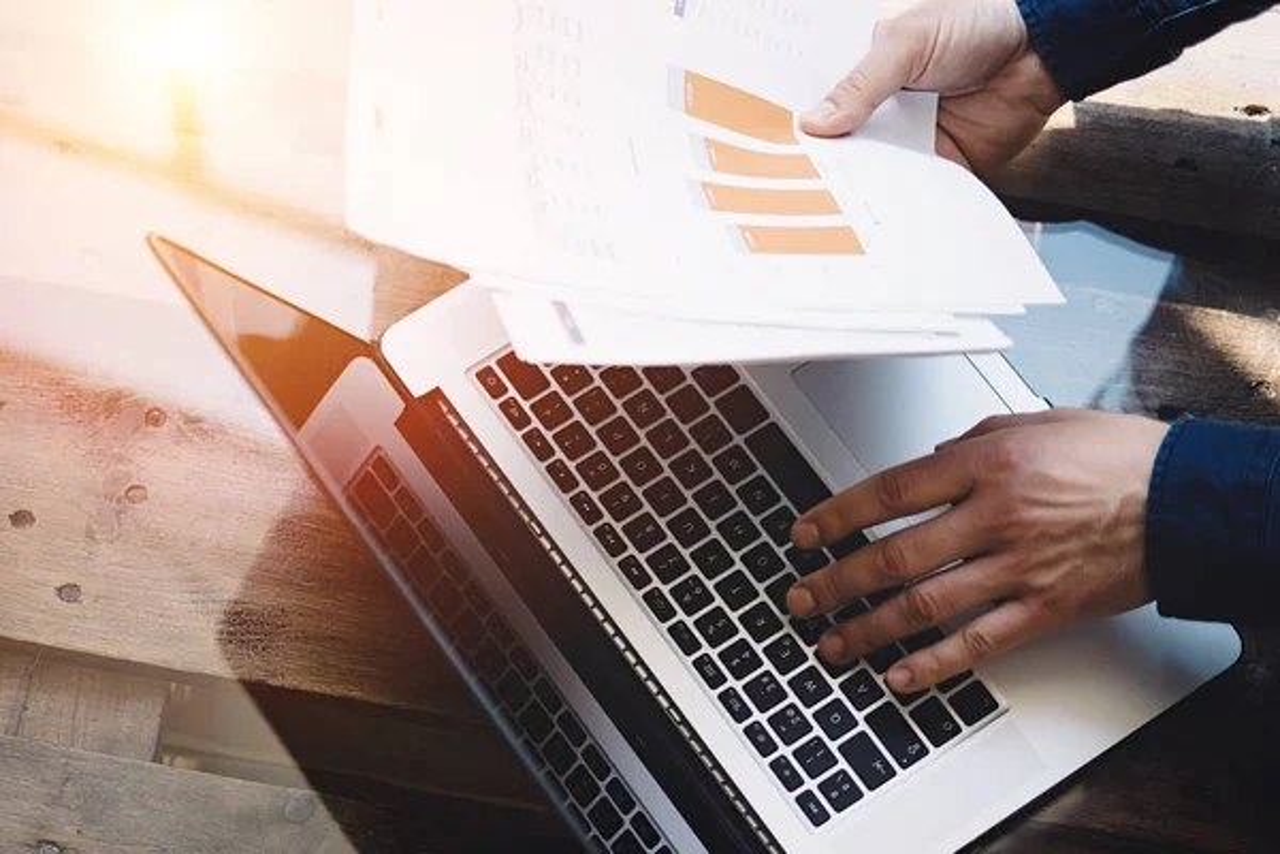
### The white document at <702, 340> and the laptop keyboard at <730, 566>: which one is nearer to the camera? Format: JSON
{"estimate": "white document"}

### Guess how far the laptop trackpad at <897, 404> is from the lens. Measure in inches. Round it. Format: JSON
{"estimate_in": 37}

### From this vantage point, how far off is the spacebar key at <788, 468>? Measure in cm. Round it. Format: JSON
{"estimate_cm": 93}

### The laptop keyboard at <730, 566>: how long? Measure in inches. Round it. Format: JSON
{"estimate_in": 10}

